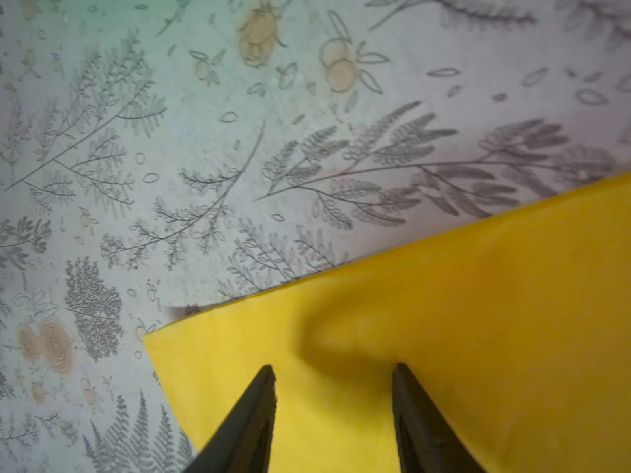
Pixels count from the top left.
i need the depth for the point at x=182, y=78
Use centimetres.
Approximately 12.1 centimetres

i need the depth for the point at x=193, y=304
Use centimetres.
Approximately 13.6 centimetres

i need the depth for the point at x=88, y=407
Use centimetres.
Approximately 19.3 centimetres

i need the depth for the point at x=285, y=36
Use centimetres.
Approximately 9.7 centimetres

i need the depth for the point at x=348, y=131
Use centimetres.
Approximately 9.2 centimetres

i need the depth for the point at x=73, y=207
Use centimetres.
Approximately 16.9 centimetres

